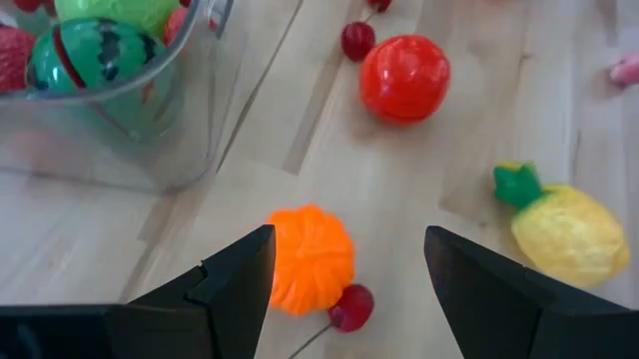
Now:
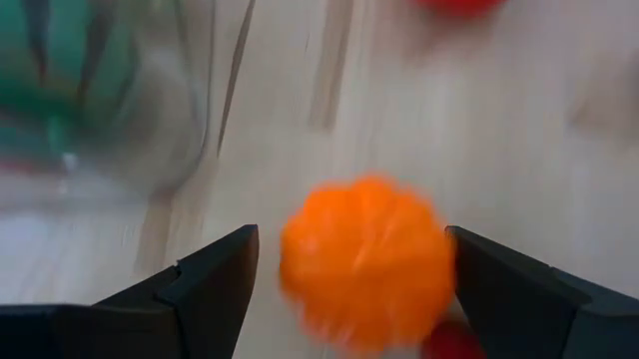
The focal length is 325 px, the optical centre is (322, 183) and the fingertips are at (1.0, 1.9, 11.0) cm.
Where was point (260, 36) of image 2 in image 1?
[262, 103]
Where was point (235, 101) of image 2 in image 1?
[235, 143]
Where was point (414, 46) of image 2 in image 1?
[361, 134]
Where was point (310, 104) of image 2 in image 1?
[285, 156]
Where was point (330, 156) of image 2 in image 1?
[292, 192]
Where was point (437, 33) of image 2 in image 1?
[378, 129]
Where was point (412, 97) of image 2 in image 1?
[353, 166]
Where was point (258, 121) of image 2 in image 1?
[248, 159]
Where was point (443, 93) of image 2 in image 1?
[372, 167]
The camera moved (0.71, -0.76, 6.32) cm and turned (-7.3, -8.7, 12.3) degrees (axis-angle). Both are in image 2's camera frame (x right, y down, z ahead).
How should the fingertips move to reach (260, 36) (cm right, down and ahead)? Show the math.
In image 1: (262, 103)
Lens distortion: small
Corrected for the turn = (262, 103) rotated by (7.3, 8.7, -12.3) degrees = (290, 70)
Parallax in y = 70 - 36 = 34 px
Pixels from centre = 70 - 183 = -113 px
Depth = (focal length * move down - pixels from centre * move ahead) / parallax = (325 * (-0.76) - (-113) * 6.32) / 34 = (-247 - (-714.16)) / 34 = 467.16 / 34 = 13.7 cm
Right of the camera = (x - centre x) * depth / focal length = (260 - 322) * 13.7 / 325 = -2.6 cm
Down from the camera = (y - centre y) * depth / focal length = (36 - 183) * 13.7 / 325 = -6.2 cm
From the fingertips = (right, down, depth) - fingertips = (-2.6, -6.2, 13.7) - (1.0, 1.9, 11.0) = (-3.6, -8.1, 2.7) cm
Would closing now pinch that exact spot? no
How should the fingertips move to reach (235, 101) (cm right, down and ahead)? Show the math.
In image 1: (235, 143)
Lens distortion: small
Corrected for the turn = (235, 143) rotated by (7.3, 8.7, -12.3) degrees = (274, 116)
Parallax in x = 274 - 235 = 39 px
Pixels from centre = 274 - 322 = -48 px
Depth = (focal length * move right - pixels from centre * move ahead) / parallax = (325 * 0.71 - (-48) * 6.32) / 39 = (230.75 - (-303.36)) / 39 = 534.11 / 39 = 13.7 cm
Right of the camera = (x - centre x) * depth / focal length = (235 - 322) * 13.7 / 325 = -3.7 cm
Down from the camera = (y - centre y) * depth / focal length = (101 - 183) * 13.7 / 325 = -3.5 cm
From the fingertips = (right, down, depth) - fingertips = (-3.7, -3.5, 13.7) - (1.0, 1.9, 11.0) = (-4.7, -5.4, 2.7) cm
Would closing now pinch that exact spot? no
